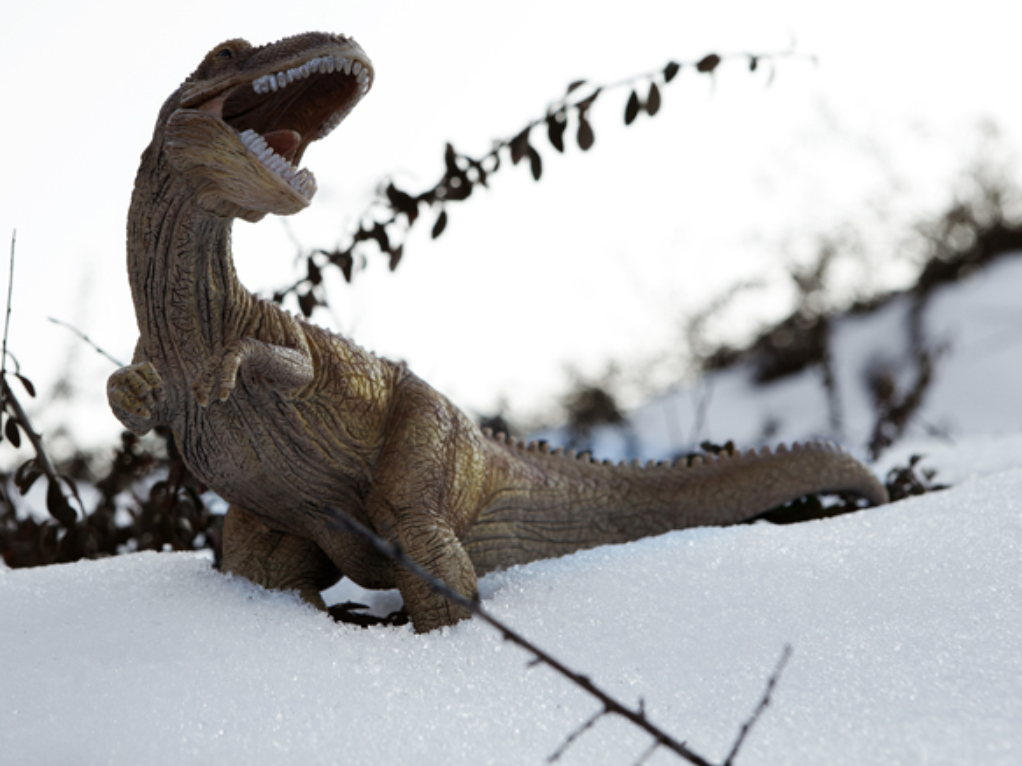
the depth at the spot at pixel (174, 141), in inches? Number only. 18.8
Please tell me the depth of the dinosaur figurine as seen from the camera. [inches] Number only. 20.6
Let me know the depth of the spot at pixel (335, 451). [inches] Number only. 20.5
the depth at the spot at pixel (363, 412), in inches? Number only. 20.7
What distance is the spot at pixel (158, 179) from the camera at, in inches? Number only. 19.3
